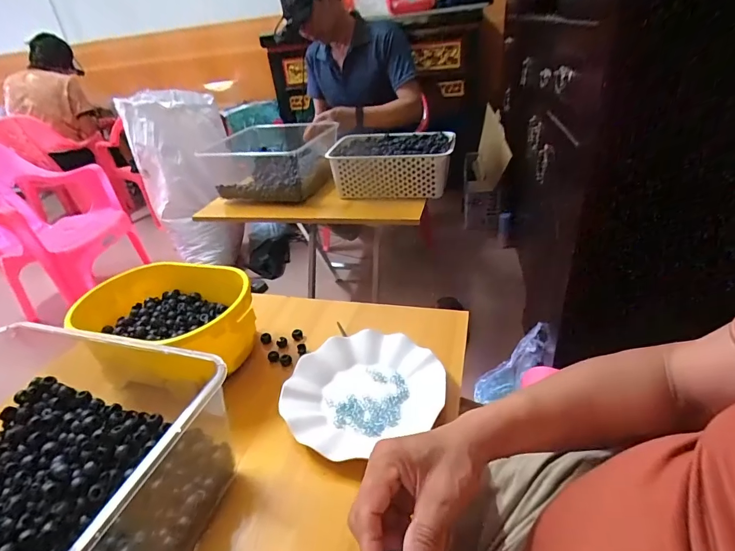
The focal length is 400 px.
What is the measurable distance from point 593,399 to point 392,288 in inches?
52.34

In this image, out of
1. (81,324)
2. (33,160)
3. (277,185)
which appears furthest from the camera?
(33,160)

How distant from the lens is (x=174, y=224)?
1678 mm

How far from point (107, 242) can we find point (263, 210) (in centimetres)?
102.9

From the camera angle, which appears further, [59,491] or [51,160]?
[51,160]

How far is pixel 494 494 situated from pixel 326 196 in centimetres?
80.5

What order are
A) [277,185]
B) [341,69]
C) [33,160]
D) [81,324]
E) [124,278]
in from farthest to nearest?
[33,160], [341,69], [277,185], [124,278], [81,324]

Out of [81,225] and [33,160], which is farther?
[33,160]

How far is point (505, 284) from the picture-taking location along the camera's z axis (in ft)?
5.44

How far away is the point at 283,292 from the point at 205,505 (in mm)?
1468

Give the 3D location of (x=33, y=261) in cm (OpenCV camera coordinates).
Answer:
(-118.0, -4.9, 142.2)

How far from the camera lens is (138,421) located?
41.8 centimetres

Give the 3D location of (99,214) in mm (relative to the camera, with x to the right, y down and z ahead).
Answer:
(-1165, -267, 1746)

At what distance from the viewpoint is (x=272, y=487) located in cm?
41.6

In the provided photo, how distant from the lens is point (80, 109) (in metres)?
2.22

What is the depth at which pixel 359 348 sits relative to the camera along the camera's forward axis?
0.54 metres

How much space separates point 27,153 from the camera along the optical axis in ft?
7.06

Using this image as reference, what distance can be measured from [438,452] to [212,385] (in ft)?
0.63

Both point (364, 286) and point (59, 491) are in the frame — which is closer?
point (59, 491)

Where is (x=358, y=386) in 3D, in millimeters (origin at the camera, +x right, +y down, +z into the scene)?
(-10, 135, 488)

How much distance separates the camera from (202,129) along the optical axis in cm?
159.0

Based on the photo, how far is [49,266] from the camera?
1422 millimetres

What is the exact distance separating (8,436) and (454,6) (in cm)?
197.4
